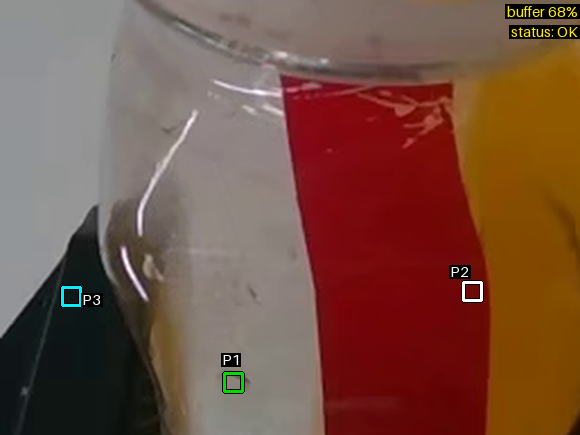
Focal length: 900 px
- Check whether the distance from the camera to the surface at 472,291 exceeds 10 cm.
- no
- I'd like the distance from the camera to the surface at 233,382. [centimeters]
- about 7.0 cm
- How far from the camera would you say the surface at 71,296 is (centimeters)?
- about 7.3 cm
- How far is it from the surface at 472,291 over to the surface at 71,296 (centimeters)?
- about 3.2 cm
